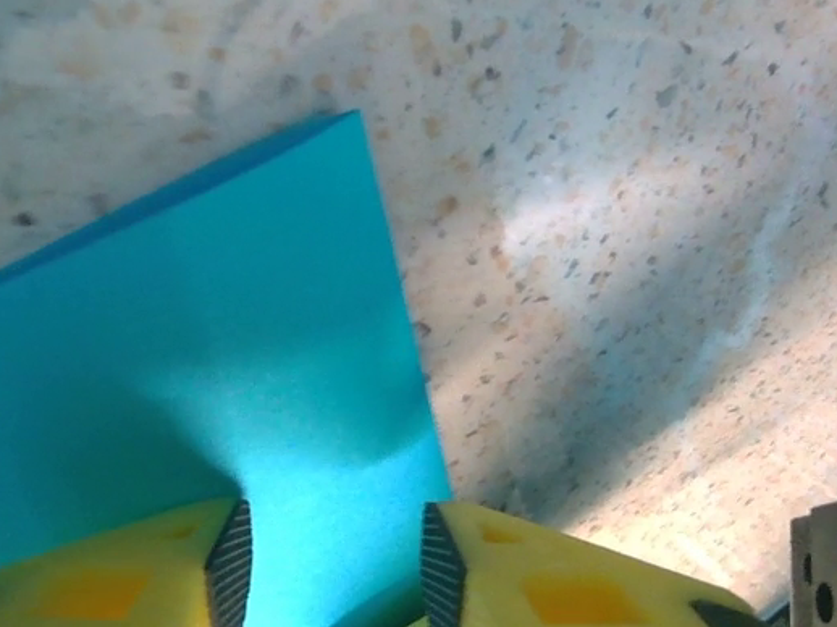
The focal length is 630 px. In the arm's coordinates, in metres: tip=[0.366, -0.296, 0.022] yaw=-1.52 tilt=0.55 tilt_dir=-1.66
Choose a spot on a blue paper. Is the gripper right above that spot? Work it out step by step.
Blue paper: pixel (210, 345)
Spot straight below the gripper: (312, 495)
Offset right in the picture ≈ -0.013 m
Offset up in the picture ≈ 0.034 m
Picture right, in the arm's axes = (cos(yaw), sin(yaw)) = (cos(-1.52), sin(-1.52)) = (0.051, -0.999)
Picture up, in the arm's axes = (-sin(yaw), cos(yaw)) = (0.999, 0.051)
Move = offset right × picture right + offset up × picture up = -0.013 × (0.051, -0.999) + 0.034 × (0.999, 0.051) = (0.033, 0.015) m
Goal = tip + move = (0.366, -0.296) + (0.033, 0.015) = (0.399, -0.281) m
Length of the move = √(0.033² + 0.015²) = 0.036 m
Lined up (within 0.02 m)? 0.036 ≥ 0.02, so no
